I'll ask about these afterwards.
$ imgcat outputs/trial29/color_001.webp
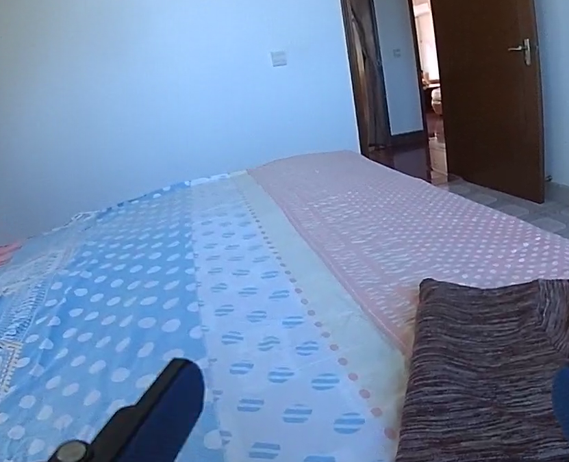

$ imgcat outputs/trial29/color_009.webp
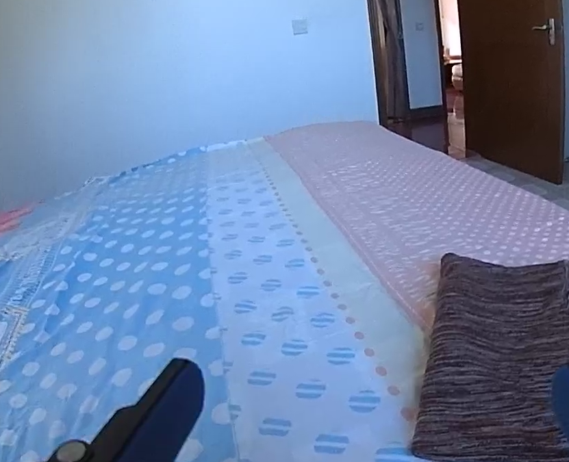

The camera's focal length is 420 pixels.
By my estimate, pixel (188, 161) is 142 centimeters from the camera.
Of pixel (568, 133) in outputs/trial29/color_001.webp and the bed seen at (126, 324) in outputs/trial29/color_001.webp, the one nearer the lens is the bed seen at (126, 324) in outputs/trial29/color_001.webp.
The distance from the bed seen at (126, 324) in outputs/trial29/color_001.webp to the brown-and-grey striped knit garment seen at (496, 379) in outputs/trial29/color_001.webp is 57 centimeters.
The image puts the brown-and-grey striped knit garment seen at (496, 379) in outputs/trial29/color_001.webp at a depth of 34 centimeters.
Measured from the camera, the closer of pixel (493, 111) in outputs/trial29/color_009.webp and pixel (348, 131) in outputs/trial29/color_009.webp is pixel (348, 131) in outputs/trial29/color_009.webp.
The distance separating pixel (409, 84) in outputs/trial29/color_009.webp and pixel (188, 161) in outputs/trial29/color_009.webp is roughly 341 centimeters.
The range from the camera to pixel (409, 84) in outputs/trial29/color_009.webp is 411 centimeters.
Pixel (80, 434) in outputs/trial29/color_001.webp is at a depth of 44 centimeters.
